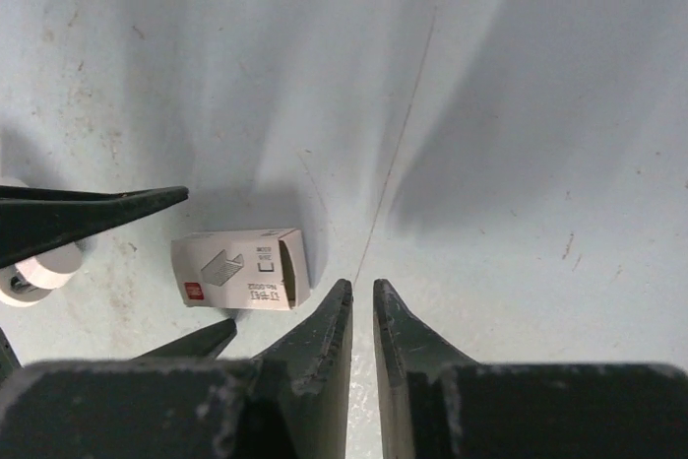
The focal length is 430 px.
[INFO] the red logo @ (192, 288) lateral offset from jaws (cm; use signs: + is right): -7.3
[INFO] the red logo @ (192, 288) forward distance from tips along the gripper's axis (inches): 0.7
